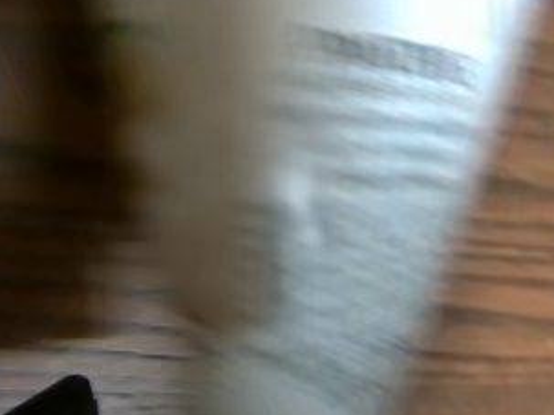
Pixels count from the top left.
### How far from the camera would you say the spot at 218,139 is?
11.2cm.

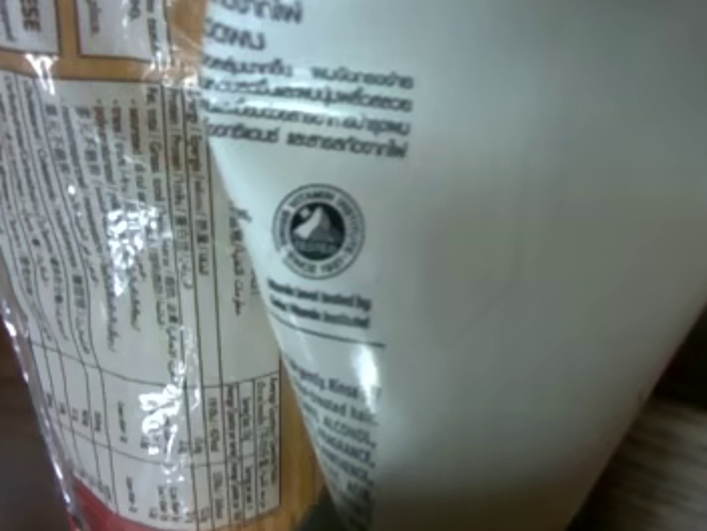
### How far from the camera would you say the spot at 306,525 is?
7.3cm.

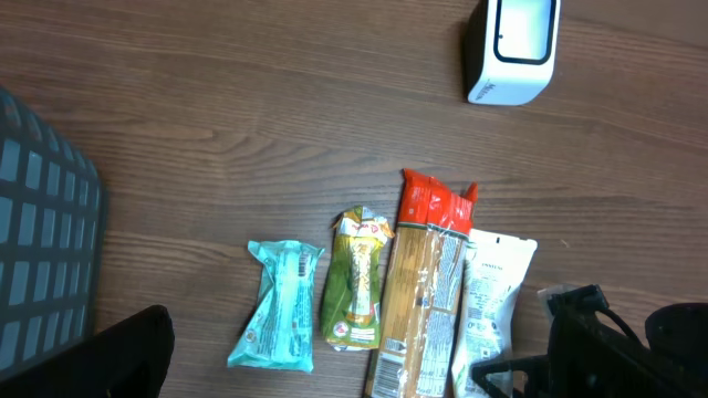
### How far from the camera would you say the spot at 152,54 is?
40.6cm.

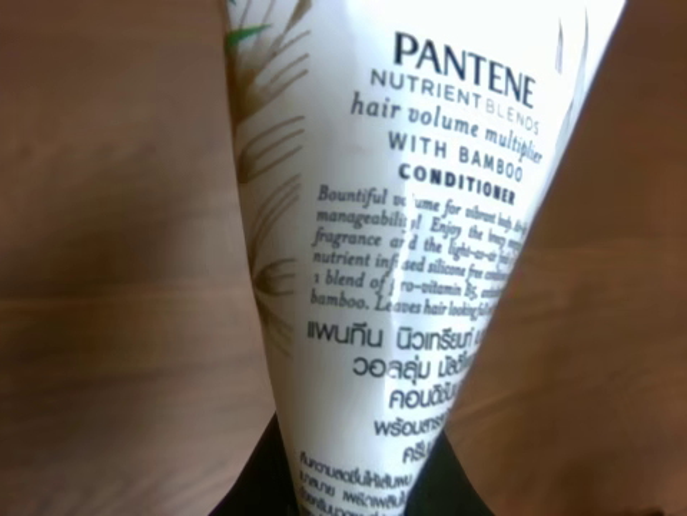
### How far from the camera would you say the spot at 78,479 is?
38.4cm.

